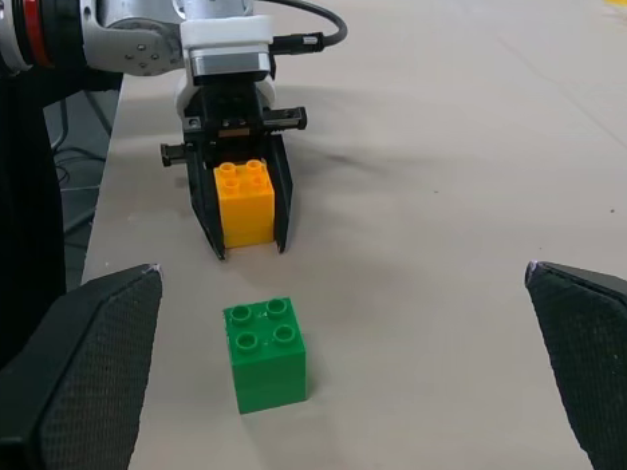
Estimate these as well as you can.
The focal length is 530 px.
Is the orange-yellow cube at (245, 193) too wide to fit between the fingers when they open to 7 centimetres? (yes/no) no
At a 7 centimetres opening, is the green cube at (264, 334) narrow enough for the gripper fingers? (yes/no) yes
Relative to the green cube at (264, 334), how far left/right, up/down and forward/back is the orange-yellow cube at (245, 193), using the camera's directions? left 1.4 centimetres, up 6.2 centimetres, forward 7.4 centimetres
